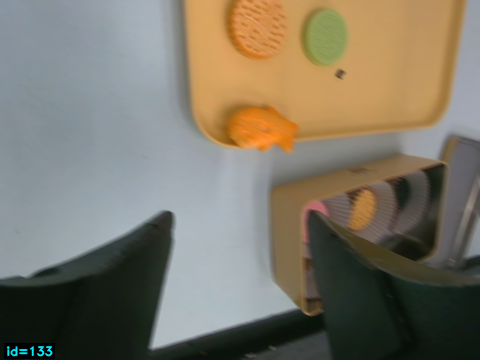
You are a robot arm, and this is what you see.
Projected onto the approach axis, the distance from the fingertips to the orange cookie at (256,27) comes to 0.15 meters.
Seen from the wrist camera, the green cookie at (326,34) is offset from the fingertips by 0.07 meters right.
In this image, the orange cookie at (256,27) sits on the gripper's right.
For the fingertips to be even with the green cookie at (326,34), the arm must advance 0.17 meters.
